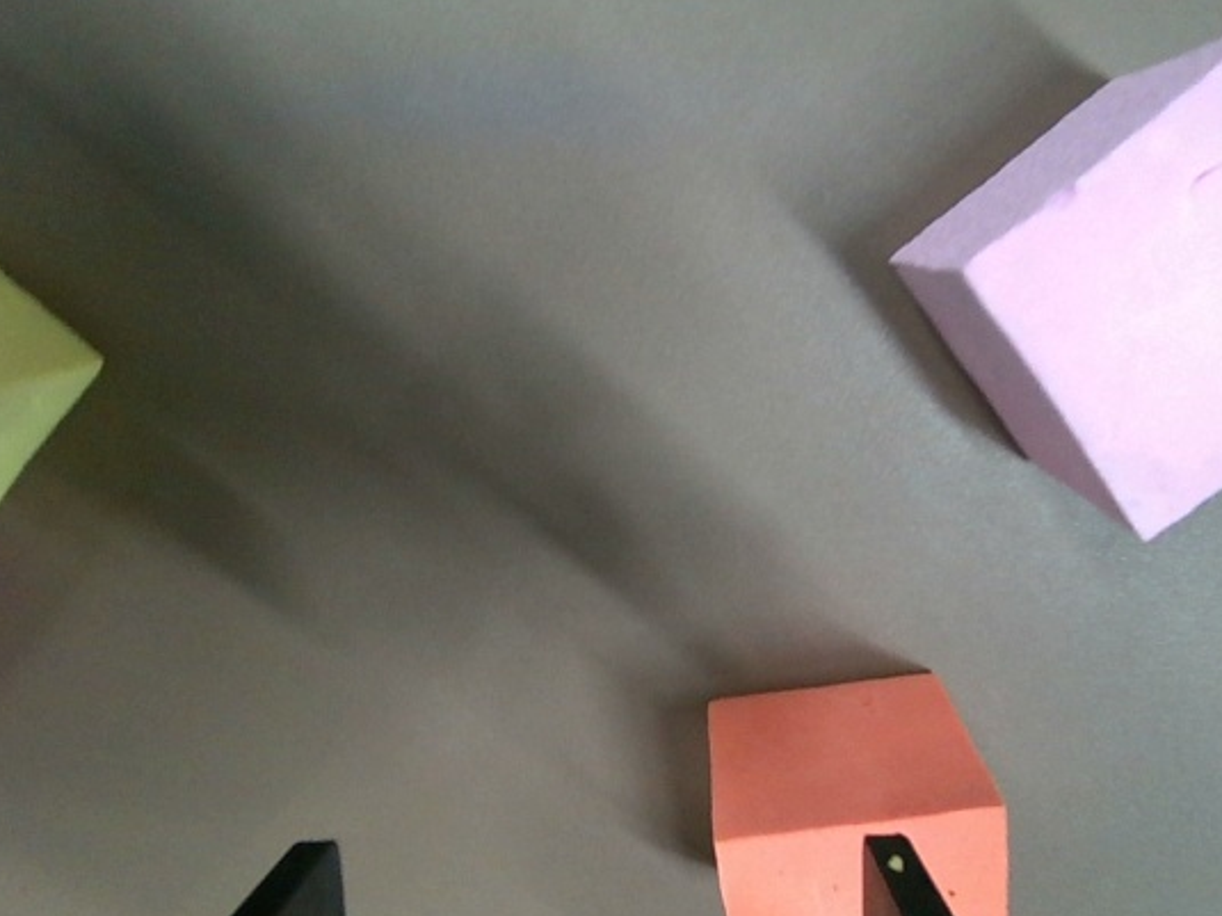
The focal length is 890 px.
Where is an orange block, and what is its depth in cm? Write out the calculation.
Pixel: (823, 768)
Edge pixels: (721, 877), (1006, 840)
Size in pixels = sqrt((1006 - 721)^2 + (877 - 840)^2) = 287 px
Actual size: about 6.2 cm
Distance from the camera = focal length * actual size / size in pixels = 890 * 6.2 / 287 = 19.2 cm
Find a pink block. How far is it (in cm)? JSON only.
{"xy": [1156, 293], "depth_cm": 15.2}
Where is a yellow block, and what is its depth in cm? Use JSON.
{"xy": [10, 368], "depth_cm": 18.5}
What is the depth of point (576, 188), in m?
0.200
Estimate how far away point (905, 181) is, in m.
0.198
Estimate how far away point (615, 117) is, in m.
0.195
